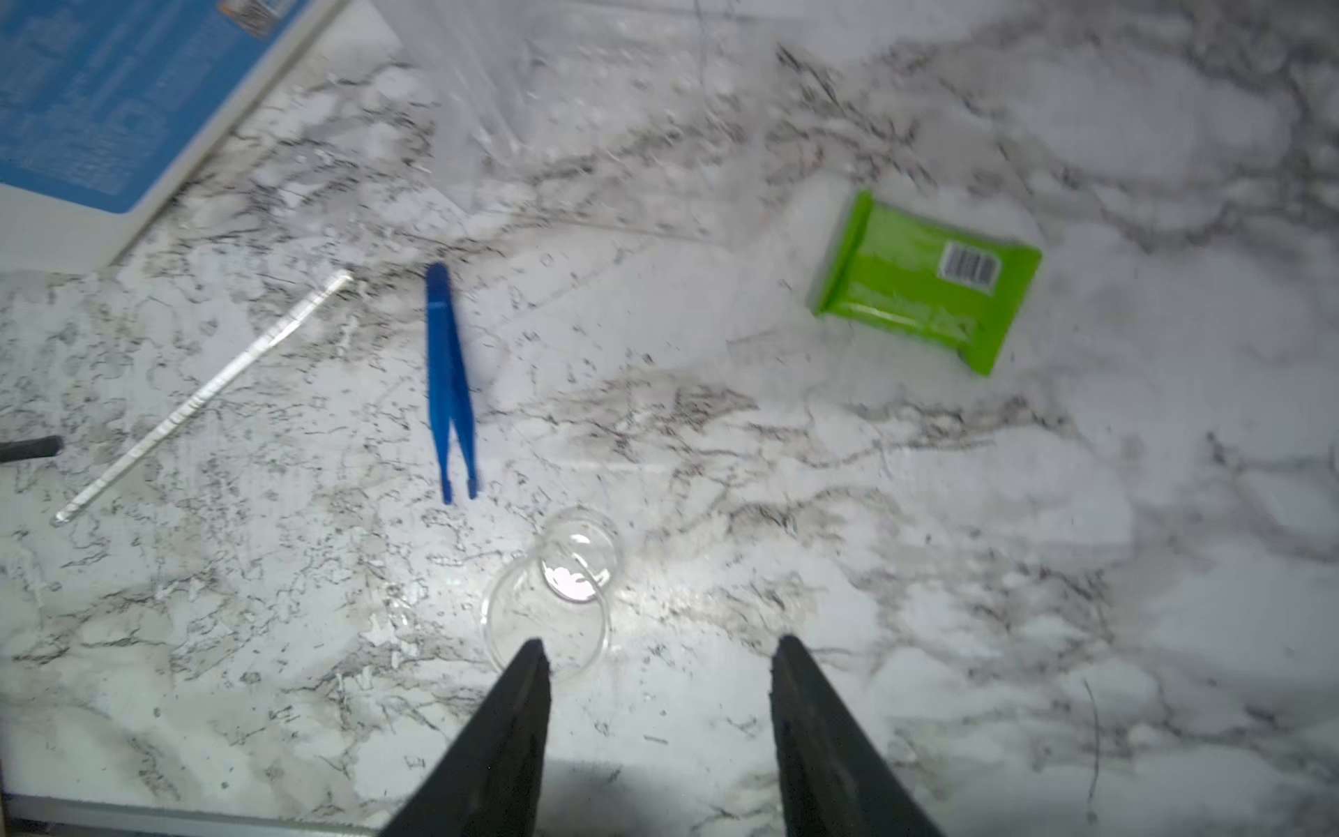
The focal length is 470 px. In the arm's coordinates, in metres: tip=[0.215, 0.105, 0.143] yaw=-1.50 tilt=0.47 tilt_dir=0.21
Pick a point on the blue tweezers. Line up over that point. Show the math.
Blue tweezers: pixel (448, 385)
Going straight down, the gripper lands at: (664, 512)
Gap right in the picture: about -0.096 m
Gap up in the picture: about 0.057 m
Picture right, in the arm's axes = (cos(yaw), sin(yaw)) = (cos(-1.50), sin(-1.50)) = (0.071, -0.997)
Picture up, in the arm's axes = (-sin(yaw), cos(yaw)) = (0.997, 0.071)
Move = gap right * picture right + gap up * picture up = -0.096 * (0.071, -0.997) + 0.057 * (0.997, 0.071) = (0.050, 0.100) m
Target = tip + move = (0.215, 0.105) + (0.050, 0.100) = (0.265, 0.205) m
Distance to move = sqrt(0.050^2 + 0.100^2) = 0.112 m
Already lined up (within 0.02 m)? 0.112 >= 0.02, so no
